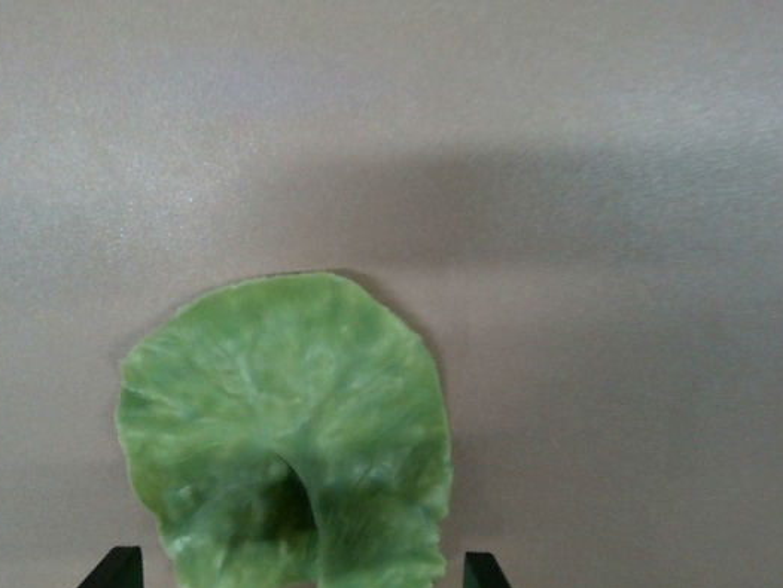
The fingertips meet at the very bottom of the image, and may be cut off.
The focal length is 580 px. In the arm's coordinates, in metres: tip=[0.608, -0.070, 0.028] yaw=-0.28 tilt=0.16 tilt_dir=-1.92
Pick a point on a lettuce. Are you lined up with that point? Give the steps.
Lettuce: at (292, 462)
Going straight down, the gripper lands at: (310, 526)
Offset right in the picture ~ -0.005 m
Offset up in the picture ~ 0.024 m
Picture right, in the arm's axes = (cos(yaw), sin(yaw)) = (cos(-0.28), sin(-0.28)) = (0.961, -0.276)
Picture up, in the arm's axes = (-sin(yaw), cos(yaw)) = (0.276, 0.961)
Move = offset right * picture right + offset up * picture up = -0.005 * (0.961, -0.276) + 0.024 * (0.276, 0.961) = (0.002, 0.024) m
New position = tip + move = (0.608, -0.070) + (0.002, 0.024) = (0.610, -0.046) m
Length of the move = sqrt(0.002**2 + 0.024**2) = 0.024 m
Lined up (within 0.02 m)? 0.024 >= 0.02, so no
